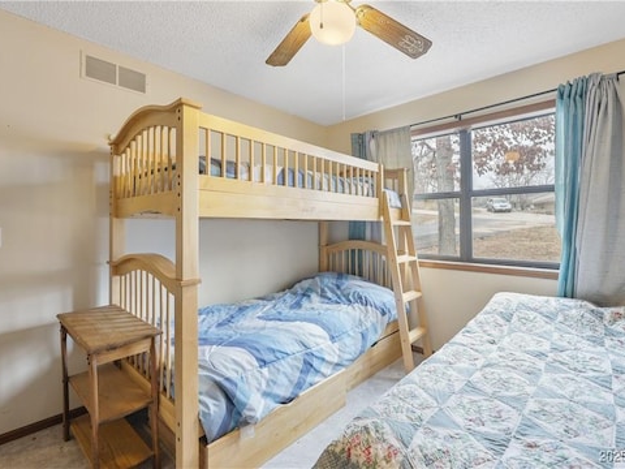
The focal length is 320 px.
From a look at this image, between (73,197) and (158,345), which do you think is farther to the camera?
(73,197)

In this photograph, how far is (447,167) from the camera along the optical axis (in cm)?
284

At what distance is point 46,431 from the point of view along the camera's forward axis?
6.65 feet

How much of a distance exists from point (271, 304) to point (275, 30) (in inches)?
78.5

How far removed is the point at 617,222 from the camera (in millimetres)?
1910

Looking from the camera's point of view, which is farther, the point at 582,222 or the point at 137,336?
the point at 582,222

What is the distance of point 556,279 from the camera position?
86.2 inches

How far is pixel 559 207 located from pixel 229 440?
2521mm

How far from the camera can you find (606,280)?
1.94 metres

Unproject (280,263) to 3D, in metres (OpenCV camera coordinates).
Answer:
(-0.31, 0.30, 3.31)

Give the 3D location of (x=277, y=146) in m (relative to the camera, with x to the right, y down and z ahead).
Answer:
(-0.18, -0.49, 1.79)

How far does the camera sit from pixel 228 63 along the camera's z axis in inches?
94.6

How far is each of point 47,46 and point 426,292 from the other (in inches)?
129

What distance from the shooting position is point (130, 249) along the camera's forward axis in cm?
236

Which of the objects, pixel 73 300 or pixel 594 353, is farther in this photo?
pixel 73 300

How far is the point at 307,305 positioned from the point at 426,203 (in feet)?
4.90

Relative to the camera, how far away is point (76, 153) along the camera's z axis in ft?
7.12

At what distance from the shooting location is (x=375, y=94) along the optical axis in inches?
114

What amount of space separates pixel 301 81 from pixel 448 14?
1.26m

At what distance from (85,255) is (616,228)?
3499mm

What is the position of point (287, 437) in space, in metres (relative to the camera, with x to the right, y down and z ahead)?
(-0.13, 1.12, 1.76)
